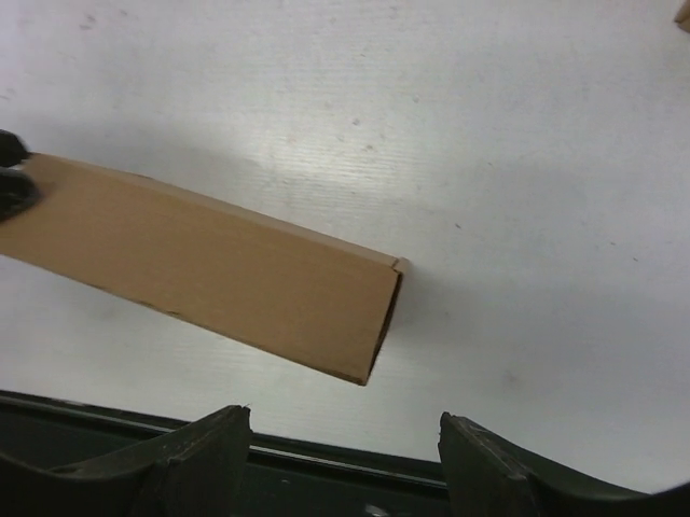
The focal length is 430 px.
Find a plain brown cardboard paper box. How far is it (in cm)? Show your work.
Position in the image: (298, 293)
Opposite edges: (34, 206), (386, 324)
Size in pixels = √((386 − 34)² + (324 − 206)²) = 371 px
True size ≈ 15.6 cm
Distance = focal length × true size / size in pixels = 430 × 15.6 / 371 = 18.1 cm
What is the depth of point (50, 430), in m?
0.307
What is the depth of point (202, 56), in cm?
27.2
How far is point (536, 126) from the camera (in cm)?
24.2
